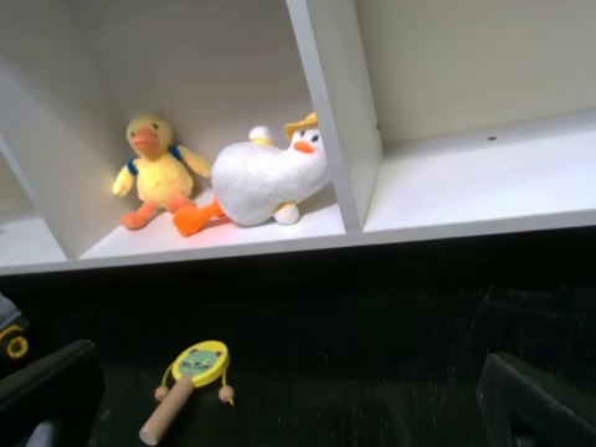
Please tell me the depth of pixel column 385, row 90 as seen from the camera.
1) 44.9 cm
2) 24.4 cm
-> 1) 44.9 cm
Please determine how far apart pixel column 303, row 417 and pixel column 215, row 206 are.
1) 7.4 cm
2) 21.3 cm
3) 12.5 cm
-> 2) 21.3 cm
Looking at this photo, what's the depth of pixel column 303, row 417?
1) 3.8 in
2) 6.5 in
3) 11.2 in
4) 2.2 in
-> 3) 11.2 in
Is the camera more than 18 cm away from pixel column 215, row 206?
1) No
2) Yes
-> 2) Yes
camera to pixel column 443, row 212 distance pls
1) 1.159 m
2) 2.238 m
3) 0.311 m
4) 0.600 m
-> 3) 0.311 m
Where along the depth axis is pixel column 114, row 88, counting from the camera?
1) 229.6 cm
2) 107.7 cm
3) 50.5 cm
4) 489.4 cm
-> 3) 50.5 cm
